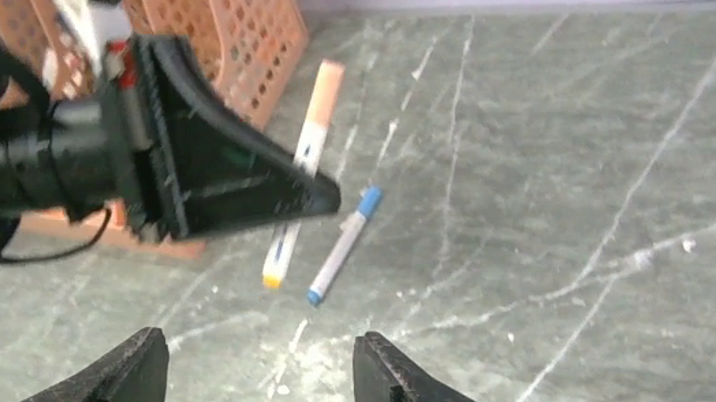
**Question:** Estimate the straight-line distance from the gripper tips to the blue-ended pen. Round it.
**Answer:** About 15 inches.

